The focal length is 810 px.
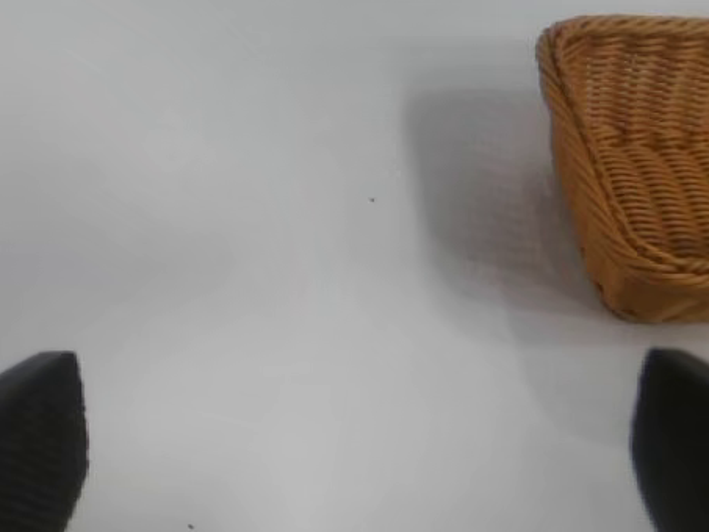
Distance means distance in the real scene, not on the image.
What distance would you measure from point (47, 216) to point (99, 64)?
0.433ft

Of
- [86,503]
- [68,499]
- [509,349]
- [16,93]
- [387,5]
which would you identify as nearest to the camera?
[68,499]

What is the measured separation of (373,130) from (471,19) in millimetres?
146

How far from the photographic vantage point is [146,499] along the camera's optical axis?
36.1 centimetres

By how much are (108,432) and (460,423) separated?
0.546ft

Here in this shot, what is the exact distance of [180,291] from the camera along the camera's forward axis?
1.424ft

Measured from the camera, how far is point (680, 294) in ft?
1.230

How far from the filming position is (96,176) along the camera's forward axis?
480mm

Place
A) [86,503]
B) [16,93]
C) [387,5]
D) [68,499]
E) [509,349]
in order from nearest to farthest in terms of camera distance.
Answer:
[68,499]
[86,503]
[509,349]
[16,93]
[387,5]

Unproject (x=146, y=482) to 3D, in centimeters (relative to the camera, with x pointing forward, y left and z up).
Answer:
(36.6, 9.2, -9.6)

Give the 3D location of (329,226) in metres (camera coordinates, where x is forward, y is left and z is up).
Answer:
(0.469, 0.015, 0.023)

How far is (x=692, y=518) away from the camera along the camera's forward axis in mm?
108

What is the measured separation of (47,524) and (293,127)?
42.0cm

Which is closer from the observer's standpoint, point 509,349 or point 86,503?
point 86,503

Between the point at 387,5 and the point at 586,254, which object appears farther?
the point at 387,5

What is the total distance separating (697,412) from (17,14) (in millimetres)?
570

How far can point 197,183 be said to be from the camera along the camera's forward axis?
1.581ft

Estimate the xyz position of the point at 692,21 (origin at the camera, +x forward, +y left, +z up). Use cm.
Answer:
(47.7, -20.2, 14.6)

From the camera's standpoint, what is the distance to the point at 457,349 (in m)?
0.425

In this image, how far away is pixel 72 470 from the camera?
0.121 m

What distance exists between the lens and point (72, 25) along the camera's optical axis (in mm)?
560

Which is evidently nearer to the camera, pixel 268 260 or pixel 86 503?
pixel 86 503

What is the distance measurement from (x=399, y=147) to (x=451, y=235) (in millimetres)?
75
